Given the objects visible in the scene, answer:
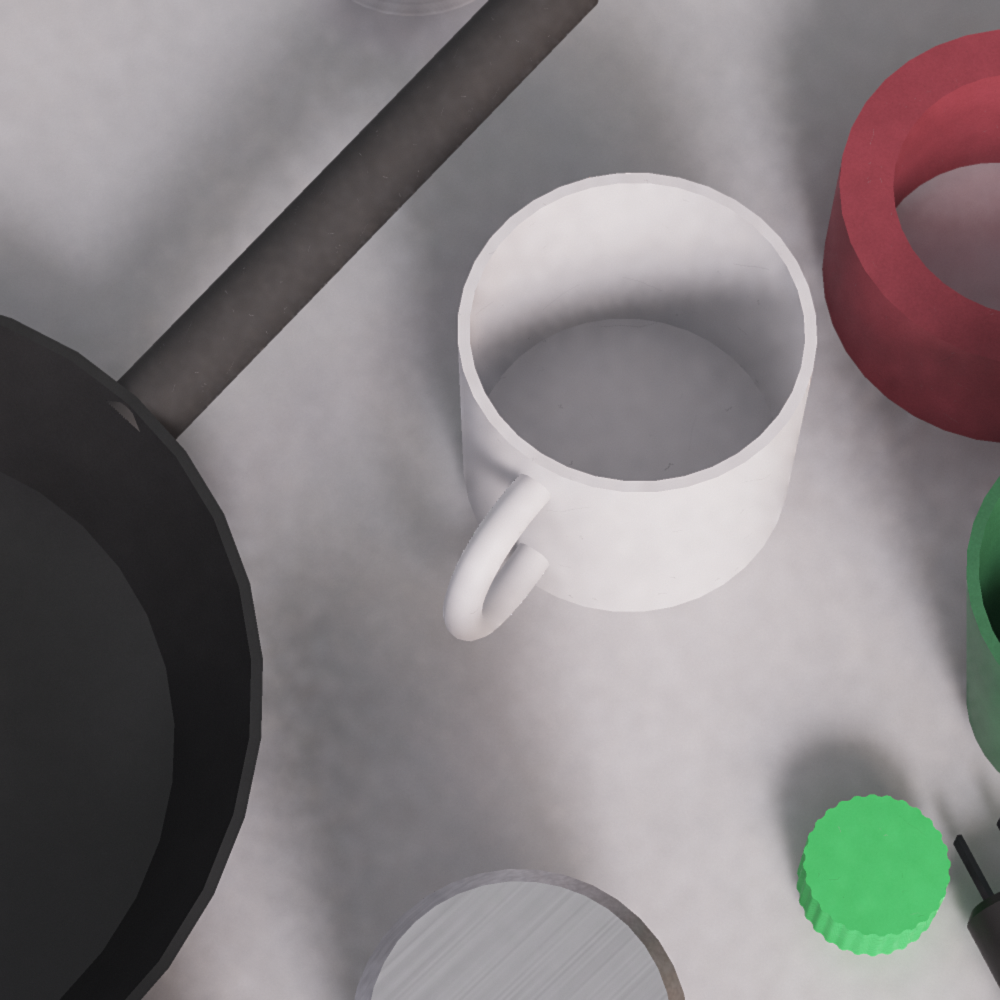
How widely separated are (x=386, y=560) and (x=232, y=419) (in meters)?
0.061

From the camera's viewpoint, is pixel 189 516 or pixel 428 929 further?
pixel 189 516

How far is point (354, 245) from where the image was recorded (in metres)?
0.760

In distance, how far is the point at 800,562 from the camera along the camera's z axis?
77.5 centimetres

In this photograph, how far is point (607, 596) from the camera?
0.761 meters

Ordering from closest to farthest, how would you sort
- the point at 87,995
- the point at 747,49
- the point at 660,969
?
the point at 660,969, the point at 87,995, the point at 747,49

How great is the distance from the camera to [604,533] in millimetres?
722

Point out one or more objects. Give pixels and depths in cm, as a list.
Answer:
- cap (873, 875): 71.9 cm

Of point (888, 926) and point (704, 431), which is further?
point (704, 431)

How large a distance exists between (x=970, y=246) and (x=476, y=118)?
15.3 centimetres

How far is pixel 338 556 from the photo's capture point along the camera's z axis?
777 millimetres

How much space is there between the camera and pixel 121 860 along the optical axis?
2.421 ft

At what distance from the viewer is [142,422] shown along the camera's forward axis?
744mm

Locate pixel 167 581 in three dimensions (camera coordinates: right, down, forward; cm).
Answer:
(-8.9, 2.2, 75.5)

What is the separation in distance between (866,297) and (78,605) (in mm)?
229

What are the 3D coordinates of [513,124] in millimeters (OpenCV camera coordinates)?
(4, -110, 832)

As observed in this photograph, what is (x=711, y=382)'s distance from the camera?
79.3 centimetres

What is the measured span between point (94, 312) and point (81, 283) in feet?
0.034
